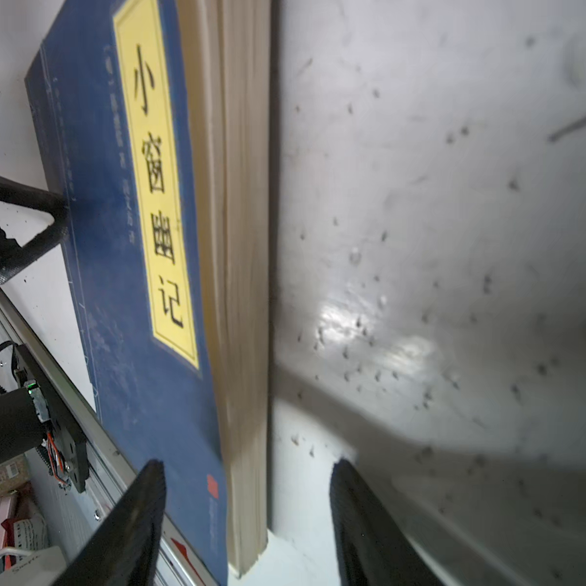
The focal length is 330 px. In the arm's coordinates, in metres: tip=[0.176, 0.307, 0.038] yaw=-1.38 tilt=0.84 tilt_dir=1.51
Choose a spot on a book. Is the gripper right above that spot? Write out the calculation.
Book: pixel (147, 80)
Going straight down, the gripper lands at: (298, 433)
Error right in the image: about -0.033 m
Error up in the image: about 0.100 m
Image right, in the arm's axes = (cos(yaw), sin(yaw)) = (cos(-1.38), sin(-1.38)) = (0.190, -0.982)
Image up, in the arm's axes = (-sin(yaw), cos(yaw)) = (0.982, 0.190)
Move = error right * image right + error up * image up = -0.033 * (0.190, -0.982) + 0.100 * (0.982, 0.190) = (0.092, 0.051) m
Goal = tip + move = (0.176, 0.307) + (0.092, 0.051) = (0.268, 0.358) m
Distance to move = sqrt(0.092^2 + 0.051^2) = 0.105 m
Lined up (within 0.02 m)? 0.105 >= 0.02, so no
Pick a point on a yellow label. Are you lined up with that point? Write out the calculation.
Yellow label: pixel (137, 27)
Going straight down, the gripper lands at: (298, 433)
Error right in the image: about -0.035 m
Error up in the image: about 0.113 m
Image right, in the arm's axes = (cos(yaw), sin(yaw)) = (cos(-1.38), sin(-1.38)) = (0.190, -0.982)
Image up, in the arm's axes = (-sin(yaw), cos(yaw)) = (0.982, 0.190)
Move = error right * image right + error up * image up = -0.035 * (0.190, -0.982) + 0.113 * (0.982, 0.190) = (0.104, 0.056) m
Goal = tip + move = (0.176, 0.307) + (0.104, 0.056) = (0.280, 0.363) m
Distance to move = sqrt(0.104^2 + 0.056^2) = 0.118 m
Lined up (within 0.02 m)? 0.118 >= 0.02, so no
